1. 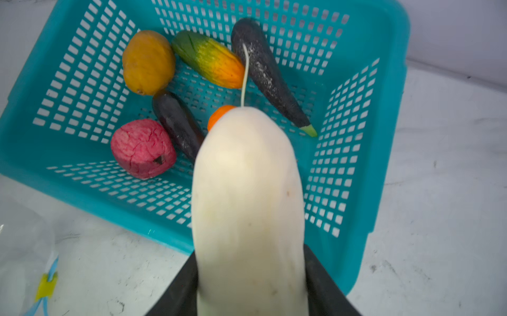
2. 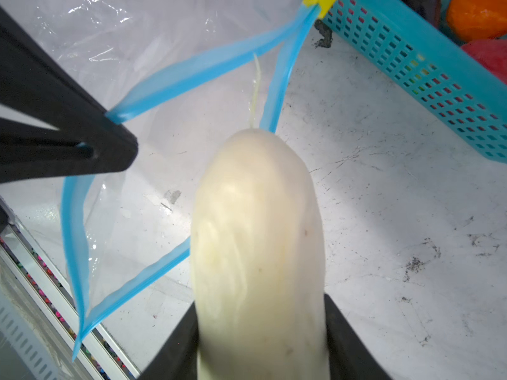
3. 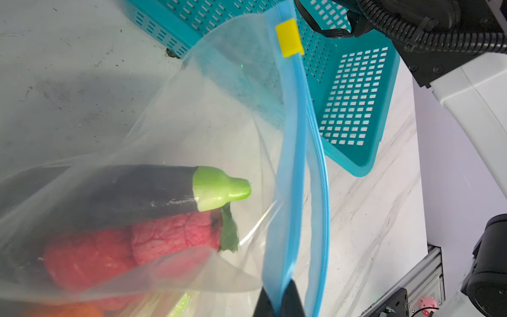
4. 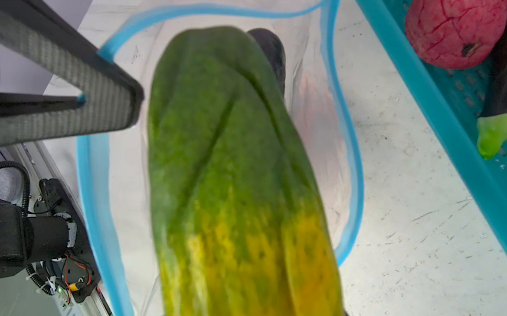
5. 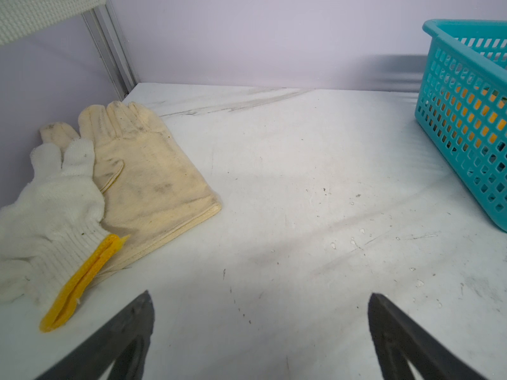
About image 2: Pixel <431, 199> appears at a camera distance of 21.5 centimeters.
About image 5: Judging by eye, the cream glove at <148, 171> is 24.4 centimeters from the camera.
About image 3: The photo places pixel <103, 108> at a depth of 25.9 centimeters.
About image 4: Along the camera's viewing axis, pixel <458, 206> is 25.0 centimeters out.
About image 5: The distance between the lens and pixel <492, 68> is 16.2 centimeters.
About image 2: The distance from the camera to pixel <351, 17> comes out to 17.4 centimeters.
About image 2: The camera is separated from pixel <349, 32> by 19.5 centimeters.
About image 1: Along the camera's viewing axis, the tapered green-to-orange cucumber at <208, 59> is 23.2 centimeters out.
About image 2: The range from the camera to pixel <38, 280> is 31.2 centimeters.
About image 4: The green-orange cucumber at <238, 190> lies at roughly 6.4 centimeters from the camera.
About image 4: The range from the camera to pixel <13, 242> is 36.2 centimeters.
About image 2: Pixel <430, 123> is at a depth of 21.2 centimeters.
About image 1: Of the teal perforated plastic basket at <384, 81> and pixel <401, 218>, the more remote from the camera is pixel <401, 218>.
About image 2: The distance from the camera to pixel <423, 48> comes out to 12.1 centimeters.
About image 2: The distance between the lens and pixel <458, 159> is 20.9 centimeters.
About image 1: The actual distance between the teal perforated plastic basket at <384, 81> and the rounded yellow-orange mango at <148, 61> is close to 26.6 centimeters.
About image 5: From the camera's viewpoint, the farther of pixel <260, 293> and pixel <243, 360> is pixel <260, 293>.
